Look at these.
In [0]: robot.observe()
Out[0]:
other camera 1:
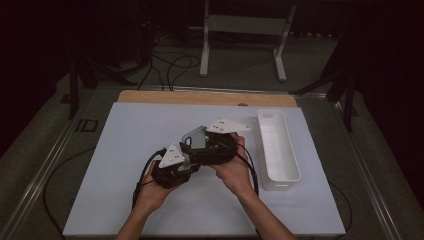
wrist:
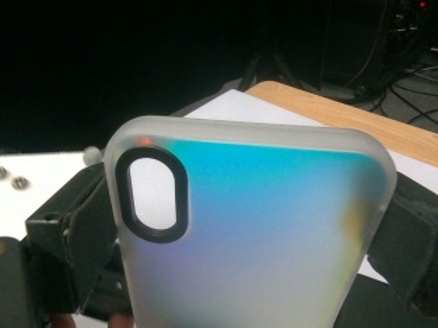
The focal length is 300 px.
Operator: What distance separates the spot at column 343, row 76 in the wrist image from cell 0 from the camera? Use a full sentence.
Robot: The spot at column 343, row 76 in the wrist image from cell 0 appears at a camera distance of 1.518 m.
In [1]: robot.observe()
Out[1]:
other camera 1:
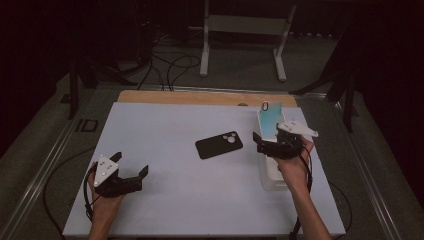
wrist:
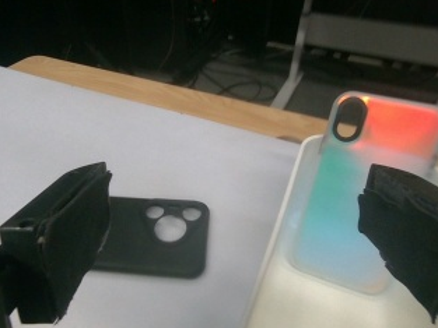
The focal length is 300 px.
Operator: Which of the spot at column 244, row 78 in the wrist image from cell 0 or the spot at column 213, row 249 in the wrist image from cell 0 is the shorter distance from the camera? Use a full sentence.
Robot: Comparing the spot at column 244, row 78 in the wrist image from cell 0 with the spot at column 213, row 249 in the wrist image from cell 0, the nearer to the camera is the spot at column 213, row 249 in the wrist image from cell 0.
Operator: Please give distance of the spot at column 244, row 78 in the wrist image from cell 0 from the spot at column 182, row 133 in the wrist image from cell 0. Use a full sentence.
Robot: A string stretched from the spot at column 244, row 78 in the wrist image from cell 0 to the spot at column 182, row 133 in the wrist image from cell 0 would measure 1.517 m.
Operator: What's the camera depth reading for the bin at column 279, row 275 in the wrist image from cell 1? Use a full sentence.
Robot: The bin at column 279, row 275 in the wrist image from cell 1 appears at a camera distance of 0.251 m.
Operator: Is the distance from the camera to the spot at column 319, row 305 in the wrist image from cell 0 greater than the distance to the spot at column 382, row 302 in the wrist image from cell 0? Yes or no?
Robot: no
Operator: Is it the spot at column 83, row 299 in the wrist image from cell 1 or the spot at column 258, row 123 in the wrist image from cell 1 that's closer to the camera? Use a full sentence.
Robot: Comparing how far the spot at column 83, row 299 in the wrist image from cell 1 and the spot at column 258, row 123 in the wrist image from cell 1 are from the camera, the nearer is the spot at column 83, row 299 in the wrist image from cell 1.
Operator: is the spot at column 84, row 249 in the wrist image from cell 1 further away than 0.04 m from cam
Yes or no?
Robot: yes
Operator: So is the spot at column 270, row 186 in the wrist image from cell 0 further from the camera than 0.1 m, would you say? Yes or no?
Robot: no
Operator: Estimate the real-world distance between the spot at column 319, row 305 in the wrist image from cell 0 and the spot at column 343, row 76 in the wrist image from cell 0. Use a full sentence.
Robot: The actual distance between the spot at column 319, row 305 in the wrist image from cell 0 and the spot at column 343, row 76 in the wrist image from cell 0 is close to 1.610 m.
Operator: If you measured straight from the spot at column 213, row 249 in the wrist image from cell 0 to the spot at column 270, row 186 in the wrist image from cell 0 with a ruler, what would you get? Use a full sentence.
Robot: The 3D distance between the spot at column 213, row 249 in the wrist image from cell 0 and the spot at column 270, row 186 in the wrist image from cell 0 comes to 0.025 m.
